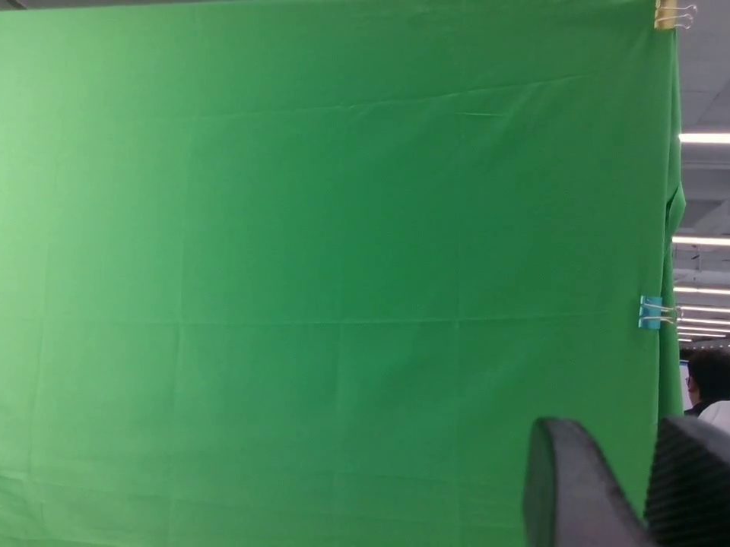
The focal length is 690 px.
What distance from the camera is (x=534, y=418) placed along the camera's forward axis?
65.0 cm

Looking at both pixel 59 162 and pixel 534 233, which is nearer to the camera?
pixel 534 233

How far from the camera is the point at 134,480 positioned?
74.4cm

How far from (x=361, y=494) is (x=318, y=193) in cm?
31.4

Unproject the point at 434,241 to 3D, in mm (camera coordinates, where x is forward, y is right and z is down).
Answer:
(697, 70, -33)

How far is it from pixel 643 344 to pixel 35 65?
76.7 cm

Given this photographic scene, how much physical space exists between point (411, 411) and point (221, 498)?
221 mm

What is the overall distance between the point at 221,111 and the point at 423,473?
1.480ft

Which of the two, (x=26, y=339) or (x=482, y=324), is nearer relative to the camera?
(x=482, y=324)

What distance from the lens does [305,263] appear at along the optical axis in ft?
2.391

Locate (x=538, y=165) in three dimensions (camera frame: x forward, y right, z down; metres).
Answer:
(0.681, 0.171, -0.106)

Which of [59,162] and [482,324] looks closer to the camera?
[482,324]

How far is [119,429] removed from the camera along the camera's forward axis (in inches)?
29.82

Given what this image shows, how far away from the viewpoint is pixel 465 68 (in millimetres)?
716

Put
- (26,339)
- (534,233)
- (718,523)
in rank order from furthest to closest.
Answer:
(26,339)
(534,233)
(718,523)

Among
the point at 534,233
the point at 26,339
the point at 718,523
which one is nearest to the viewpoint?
the point at 718,523

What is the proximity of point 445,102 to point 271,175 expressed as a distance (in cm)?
20.1

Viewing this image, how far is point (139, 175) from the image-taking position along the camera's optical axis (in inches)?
31.48

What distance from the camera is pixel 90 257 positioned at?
0.800 meters

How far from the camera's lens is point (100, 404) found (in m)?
0.768

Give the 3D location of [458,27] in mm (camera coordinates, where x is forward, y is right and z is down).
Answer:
(724, 98, -256)

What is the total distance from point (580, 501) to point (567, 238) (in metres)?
0.607

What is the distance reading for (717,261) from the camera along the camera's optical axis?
4908 mm
